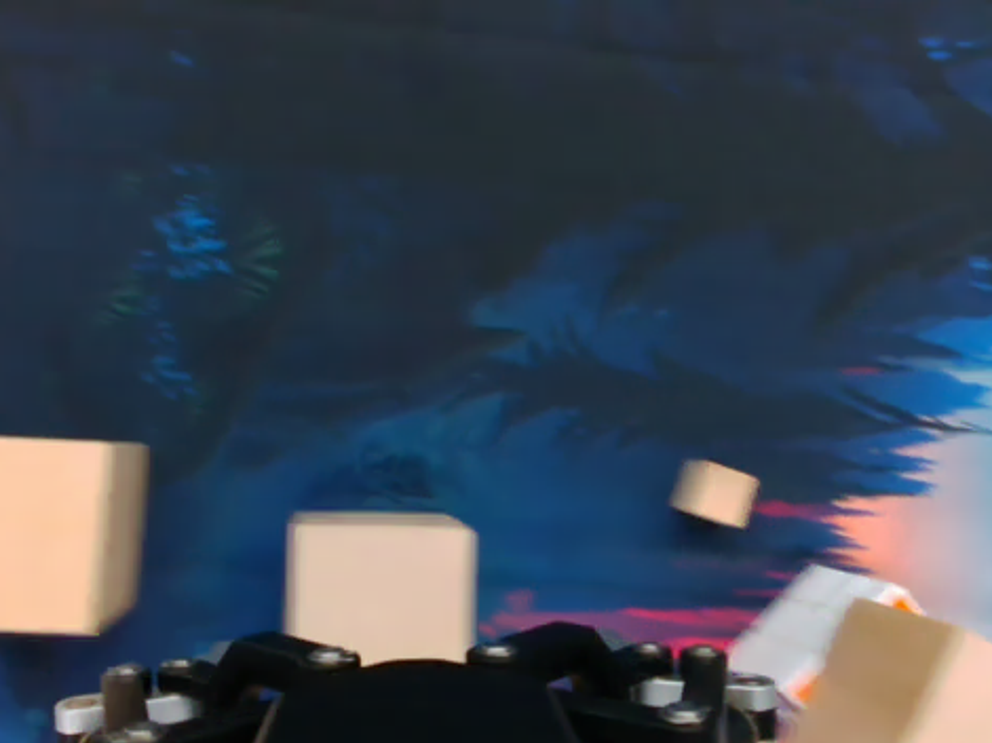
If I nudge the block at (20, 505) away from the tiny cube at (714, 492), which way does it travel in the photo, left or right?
left
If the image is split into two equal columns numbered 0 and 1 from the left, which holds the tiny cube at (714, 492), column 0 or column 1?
column 1
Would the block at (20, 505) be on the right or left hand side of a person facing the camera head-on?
right
